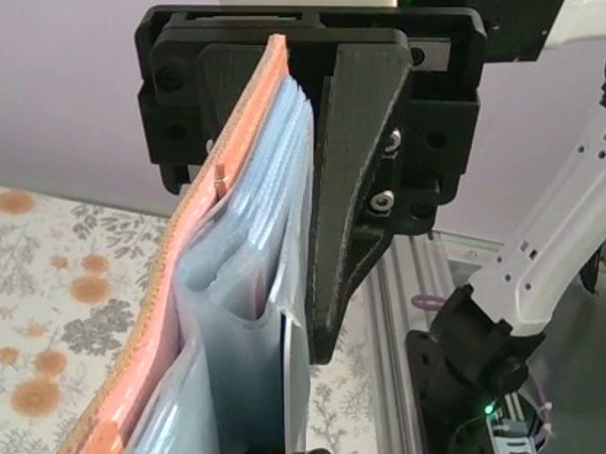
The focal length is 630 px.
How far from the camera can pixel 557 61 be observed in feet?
2.510

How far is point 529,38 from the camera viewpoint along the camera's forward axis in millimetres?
277

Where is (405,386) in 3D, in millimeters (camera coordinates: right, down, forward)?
(108, 169, 663)

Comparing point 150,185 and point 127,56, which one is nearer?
point 127,56

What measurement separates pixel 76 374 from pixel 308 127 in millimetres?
526

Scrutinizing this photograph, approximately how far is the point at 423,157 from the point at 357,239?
3.7 cm

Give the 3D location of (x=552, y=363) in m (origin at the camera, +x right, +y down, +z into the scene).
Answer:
(0.291, 0.159, 0.739)

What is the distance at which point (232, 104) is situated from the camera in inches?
6.26

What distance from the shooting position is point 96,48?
74.6 cm

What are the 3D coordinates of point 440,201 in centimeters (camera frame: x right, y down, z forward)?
(4.4, -0.8, 20.5)

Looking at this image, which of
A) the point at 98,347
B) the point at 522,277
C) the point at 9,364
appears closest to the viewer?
the point at 522,277

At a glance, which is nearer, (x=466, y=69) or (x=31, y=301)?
(x=466, y=69)

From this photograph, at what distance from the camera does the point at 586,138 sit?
1.623 ft

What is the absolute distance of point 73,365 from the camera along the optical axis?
58.0 centimetres

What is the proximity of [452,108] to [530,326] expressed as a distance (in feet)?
1.281

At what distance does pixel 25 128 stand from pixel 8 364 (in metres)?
0.356

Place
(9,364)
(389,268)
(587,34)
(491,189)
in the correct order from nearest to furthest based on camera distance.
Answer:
(587,34) → (9,364) → (389,268) → (491,189)

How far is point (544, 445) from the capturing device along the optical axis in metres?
0.635

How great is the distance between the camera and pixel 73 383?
1.854 ft

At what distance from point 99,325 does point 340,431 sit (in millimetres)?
262

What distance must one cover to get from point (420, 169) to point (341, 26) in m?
0.050

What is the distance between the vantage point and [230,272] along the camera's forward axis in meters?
0.088

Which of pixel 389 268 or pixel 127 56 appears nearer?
pixel 127 56
